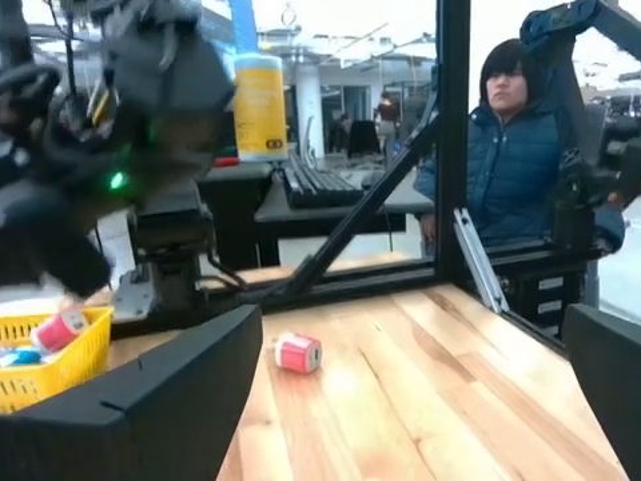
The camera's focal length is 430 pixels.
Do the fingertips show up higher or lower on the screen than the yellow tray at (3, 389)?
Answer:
The fingertips are higher in the camera image.
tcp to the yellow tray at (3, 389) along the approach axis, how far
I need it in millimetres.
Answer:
Around 174 millimetres to go.
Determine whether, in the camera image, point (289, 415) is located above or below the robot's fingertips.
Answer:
Point (289, 415) appears below the robot's fingertips in the camera image.
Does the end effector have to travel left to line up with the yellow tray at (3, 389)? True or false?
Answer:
True
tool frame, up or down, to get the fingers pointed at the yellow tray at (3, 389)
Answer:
You'd move down.
